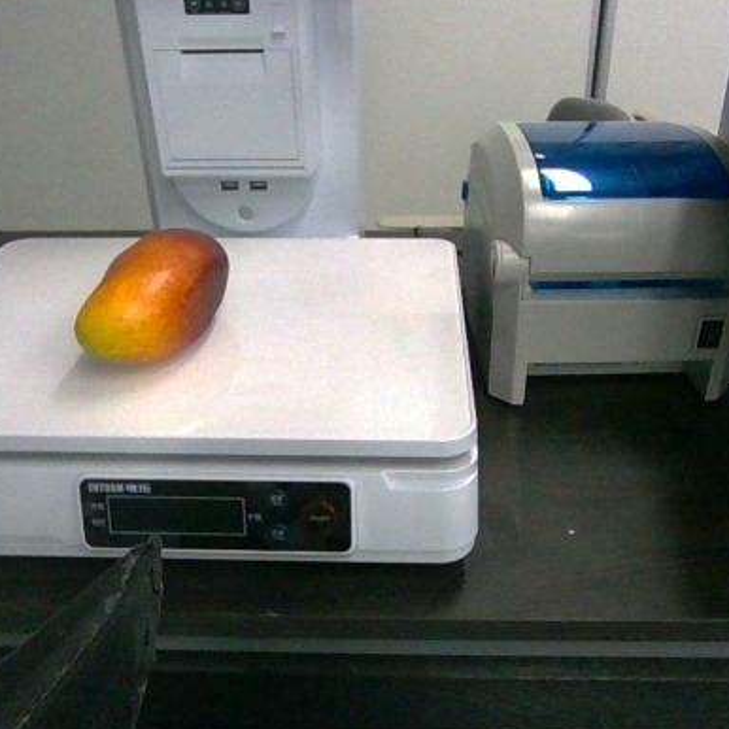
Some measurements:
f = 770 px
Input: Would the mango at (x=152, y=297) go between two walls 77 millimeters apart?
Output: yes
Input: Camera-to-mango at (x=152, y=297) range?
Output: 396 millimeters
